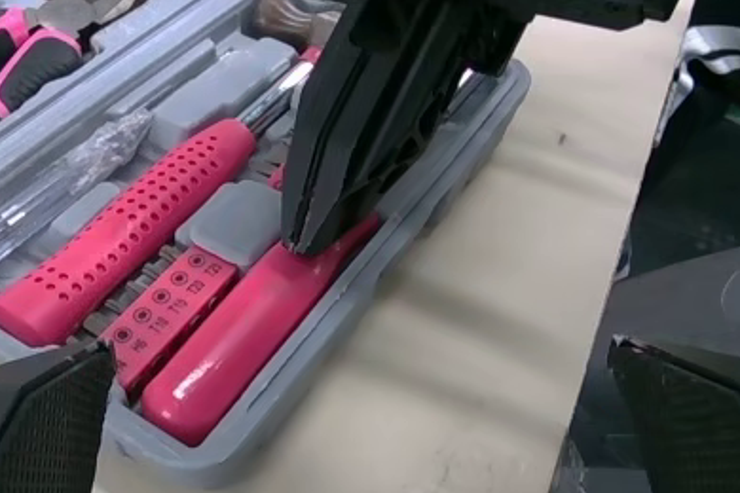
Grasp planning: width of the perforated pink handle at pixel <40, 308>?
The span of the perforated pink handle at pixel <40, 308> from edge to edge is 2cm.
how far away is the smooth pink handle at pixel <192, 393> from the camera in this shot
Looking through the camera, the smooth pink handle at pixel <192, 393> is about 18cm away.
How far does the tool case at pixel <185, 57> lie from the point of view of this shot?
The tool case at pixel <185, 57> sits 26cm from the camera.
